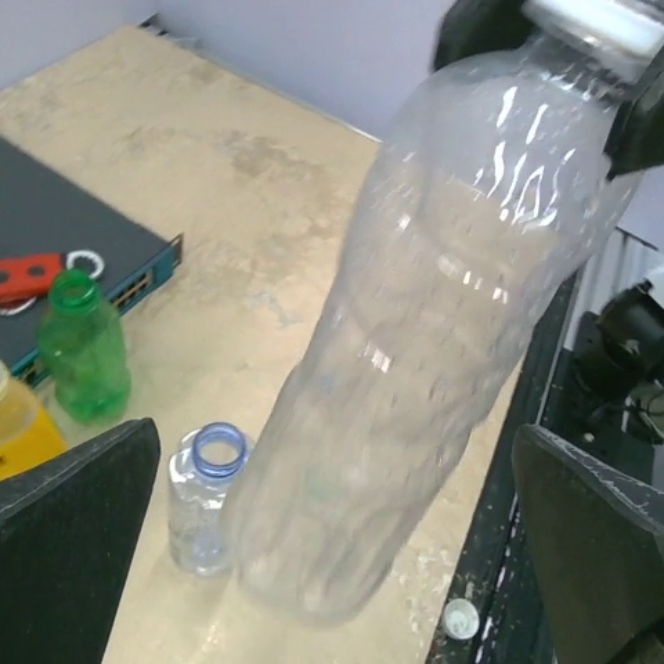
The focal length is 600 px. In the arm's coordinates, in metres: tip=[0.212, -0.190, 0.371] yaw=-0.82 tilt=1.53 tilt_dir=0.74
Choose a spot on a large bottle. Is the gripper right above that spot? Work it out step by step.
Large bottle: pixel (418, 318)
Going straight down, the gripper lands at: (333, 433)
Gap right in the image ≈ 0.011 m
Gap up in the image ≈ 0.006 m
Image right, in the arm's axes = (cos(yaw), sin(yaw)) = (cos(-0.82), sin(-0.82)) = (0.682, -0.731)
Image up, in the arm's axes = (-sin(yaw), cos(yaw)) = (0.731, 0.682)
Move = gap right × image right + gap up × image up = 0.011 × (0.682, -0.731) + 0.006 × (0.731, 0.682) = (0.012, -0.004) m
Target = tip + move = (0.212, -0.190) + (0.012, -0.004) = (0.224, -0.194) m
Distance to move = √(0.012² + (-0.004)²) = 0.013 m
Lined up (within 0.02 m)? 0.013 < 0.02, so yes
